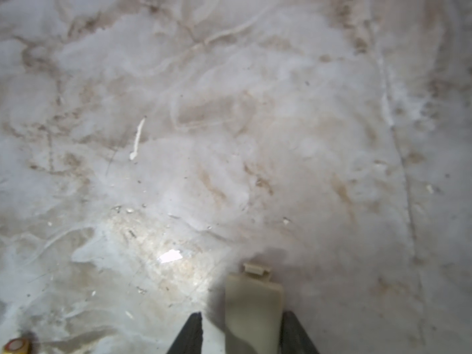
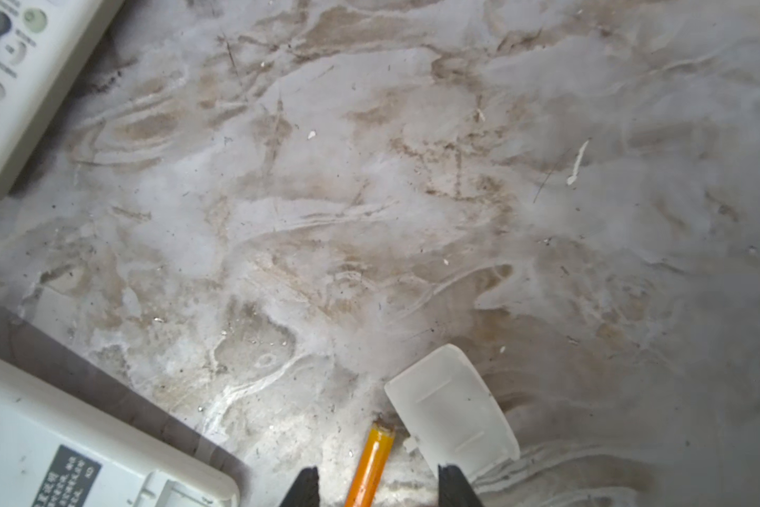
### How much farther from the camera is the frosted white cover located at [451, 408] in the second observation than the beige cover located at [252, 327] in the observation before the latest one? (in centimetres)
5.0 cm

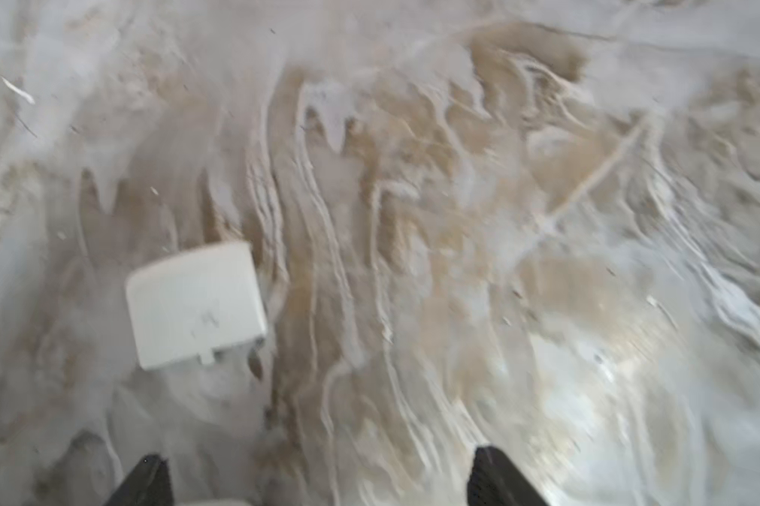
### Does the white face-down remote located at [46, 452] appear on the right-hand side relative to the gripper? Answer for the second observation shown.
nope

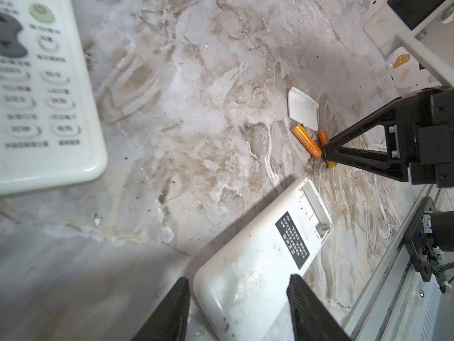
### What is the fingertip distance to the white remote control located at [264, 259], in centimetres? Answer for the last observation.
3.6 cm

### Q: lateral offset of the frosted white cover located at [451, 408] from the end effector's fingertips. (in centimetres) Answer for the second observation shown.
3.1 cm right

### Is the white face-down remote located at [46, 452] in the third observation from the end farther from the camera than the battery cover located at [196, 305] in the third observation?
nope

